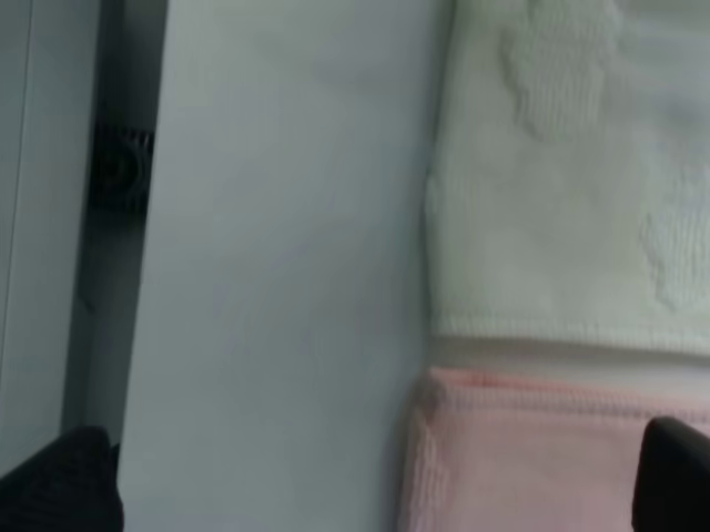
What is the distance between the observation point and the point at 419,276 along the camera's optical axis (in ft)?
0.633

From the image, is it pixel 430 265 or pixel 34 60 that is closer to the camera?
pixel 430 265

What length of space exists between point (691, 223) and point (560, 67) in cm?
5.7

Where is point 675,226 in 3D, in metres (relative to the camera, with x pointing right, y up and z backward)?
(0.089, 0.012, -0.191)

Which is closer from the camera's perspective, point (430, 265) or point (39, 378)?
point (430, 265)

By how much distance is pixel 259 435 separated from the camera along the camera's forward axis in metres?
0.200

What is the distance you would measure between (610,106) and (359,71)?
0.070 m

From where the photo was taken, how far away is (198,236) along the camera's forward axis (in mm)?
193

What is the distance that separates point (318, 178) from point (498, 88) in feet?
0.181

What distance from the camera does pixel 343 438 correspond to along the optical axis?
20.0 cm

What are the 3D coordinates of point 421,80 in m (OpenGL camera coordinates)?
(0.017, 0.052, -0.187)

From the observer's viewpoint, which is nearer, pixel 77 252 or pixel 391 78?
pixel 391 78

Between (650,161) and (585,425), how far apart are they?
2.98 inches

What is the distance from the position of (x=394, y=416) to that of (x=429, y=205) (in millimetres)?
63

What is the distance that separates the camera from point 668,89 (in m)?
0.188

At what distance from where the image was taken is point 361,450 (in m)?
0.200

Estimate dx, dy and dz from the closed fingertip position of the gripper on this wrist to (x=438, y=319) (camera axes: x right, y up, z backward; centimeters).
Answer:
(2.0, 1.6, -6.5)

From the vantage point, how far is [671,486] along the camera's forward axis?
10.6cm

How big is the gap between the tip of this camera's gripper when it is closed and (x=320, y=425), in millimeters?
82

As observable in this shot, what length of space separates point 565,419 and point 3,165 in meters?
0.294

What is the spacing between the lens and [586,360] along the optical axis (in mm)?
195

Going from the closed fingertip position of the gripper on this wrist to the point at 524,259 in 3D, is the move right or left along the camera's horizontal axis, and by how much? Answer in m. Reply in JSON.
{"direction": "right", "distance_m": 0.044}

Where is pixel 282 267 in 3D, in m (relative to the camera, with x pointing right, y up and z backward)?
(-0.022, 0.000, -0.194)

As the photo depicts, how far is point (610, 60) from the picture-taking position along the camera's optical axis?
18.7 cm

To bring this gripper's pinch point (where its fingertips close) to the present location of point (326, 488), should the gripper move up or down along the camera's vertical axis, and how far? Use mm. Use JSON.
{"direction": "down", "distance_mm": 36}
